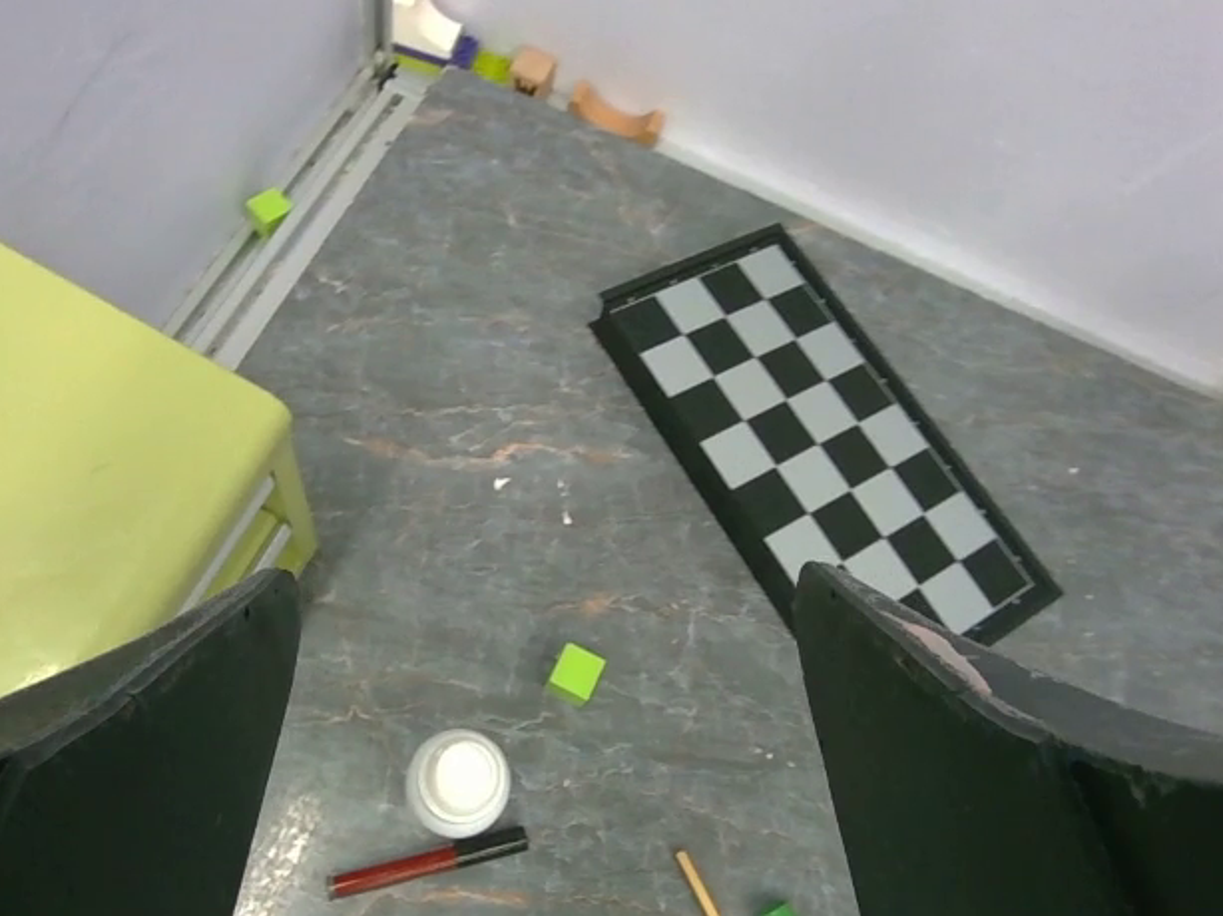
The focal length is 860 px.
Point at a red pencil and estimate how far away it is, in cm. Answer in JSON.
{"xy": [427, 863], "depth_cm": 44.0}
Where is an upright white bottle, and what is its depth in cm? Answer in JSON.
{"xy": [459, 781], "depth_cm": 32.3}
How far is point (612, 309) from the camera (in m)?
0.57
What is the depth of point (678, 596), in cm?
53.3
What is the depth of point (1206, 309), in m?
0.65
